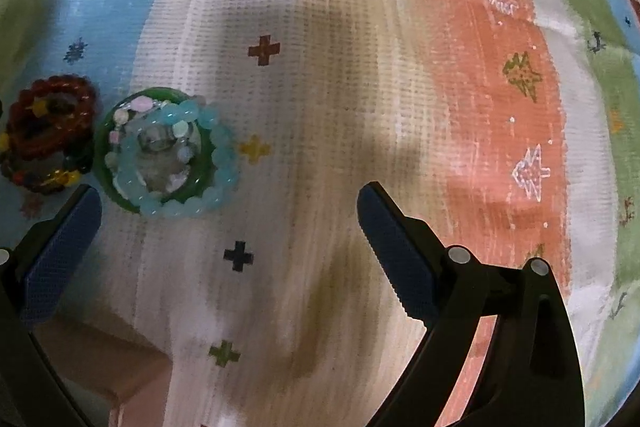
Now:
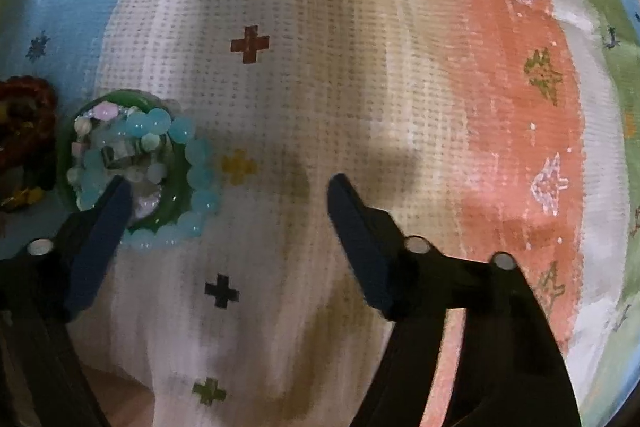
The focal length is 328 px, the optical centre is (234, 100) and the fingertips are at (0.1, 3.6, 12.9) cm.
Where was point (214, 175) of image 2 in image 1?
[234, 156]
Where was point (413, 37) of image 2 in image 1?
[401, 44]
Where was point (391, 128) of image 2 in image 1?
[382, 118]
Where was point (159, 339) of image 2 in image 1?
[181, 302]
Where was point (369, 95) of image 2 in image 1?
[364, 92]
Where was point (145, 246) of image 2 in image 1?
[174, 215]
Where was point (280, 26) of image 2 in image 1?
[289, 35]
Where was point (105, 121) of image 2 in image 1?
[141, 112]
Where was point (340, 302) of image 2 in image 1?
[342, 266]
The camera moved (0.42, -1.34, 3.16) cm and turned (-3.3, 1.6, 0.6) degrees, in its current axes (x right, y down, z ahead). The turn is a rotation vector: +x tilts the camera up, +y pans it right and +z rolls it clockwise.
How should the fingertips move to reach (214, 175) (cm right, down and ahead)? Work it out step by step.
In image 1: (234, 156)
Lens distortion: small
Without the rotation = (234, 156) rotated by (3.3, -1.6, -0.6) degrees = (225, 137)
Parallax in y = 137 - 175 = -38 px
Pixels from centre = 137 - 100 = 37 px
Depth = (focal length * move down - pixels from centre * move ahead) / parallax = (328 * (-1.34) - 37 * 3.16) / (-38) = (-439.52 - 116.92) / (-38) = -556.44 / (-38) = 14.6 cm
Right of the camera = (x - centre x) * depth / focal length = (214 - 234) * 14.6 / 328 = -0.9 cm
Down from the camera = (y - centre y) * depth / focal length = (175 - 100) * 14.6 / 328 = 3.3 cm
From the fingertips = (right, down, depth) - fingertips = (-0.9, 3.3, 14.6) - (0.1, 3.6, 12.9) = (-1.0, -0.3, 1.7) cm
Between the fingers? no
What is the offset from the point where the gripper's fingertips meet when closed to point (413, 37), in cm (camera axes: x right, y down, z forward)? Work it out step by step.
In image 1: (401, 44)
Lens distortion: too large to triangulate
Depth: about 15.1 cm
Right of the camera: about 9.3 cm
Down from the camera: about -3.3 cm
From the fingertips = (right, down, depth) - fingertips = (9.3, -3.3, 15.1) - (0.1, 3.6, 12.9) = (9.2, -6.9, 2.2) cm
Between the fingers? no
